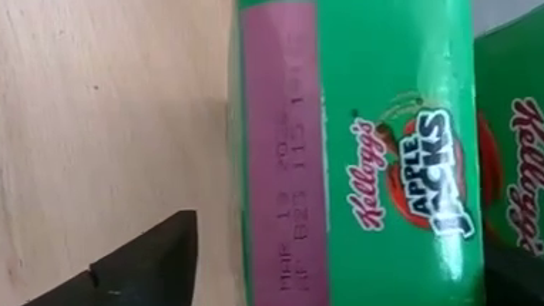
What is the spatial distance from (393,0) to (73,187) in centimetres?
14.4

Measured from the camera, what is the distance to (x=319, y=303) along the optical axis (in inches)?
2.70

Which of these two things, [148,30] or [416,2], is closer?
[416,2]

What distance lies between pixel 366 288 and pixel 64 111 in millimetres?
148

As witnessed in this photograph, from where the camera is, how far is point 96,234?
0.572 feet

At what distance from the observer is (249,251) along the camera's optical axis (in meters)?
0.072

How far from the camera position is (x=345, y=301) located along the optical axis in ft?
0.223

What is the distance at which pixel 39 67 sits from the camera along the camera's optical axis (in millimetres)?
175

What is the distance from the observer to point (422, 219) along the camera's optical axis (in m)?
0.068

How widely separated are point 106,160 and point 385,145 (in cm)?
13.6

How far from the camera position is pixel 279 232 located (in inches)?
2.79

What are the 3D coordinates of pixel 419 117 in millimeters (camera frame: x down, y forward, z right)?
(-5, 70, 22)

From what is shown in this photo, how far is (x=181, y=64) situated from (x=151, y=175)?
0.046 meters

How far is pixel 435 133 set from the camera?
0.070m

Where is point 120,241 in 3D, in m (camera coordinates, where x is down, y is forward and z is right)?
(0.034, 0.176, -0.058)

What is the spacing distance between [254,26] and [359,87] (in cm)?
2.0

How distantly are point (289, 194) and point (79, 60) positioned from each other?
0.459 ft

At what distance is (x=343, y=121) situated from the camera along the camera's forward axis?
0.070 metres

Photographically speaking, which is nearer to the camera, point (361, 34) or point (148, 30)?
point (361, 34)

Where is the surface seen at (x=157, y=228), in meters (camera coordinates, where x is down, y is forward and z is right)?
(0.015, 0.093, -0.023)
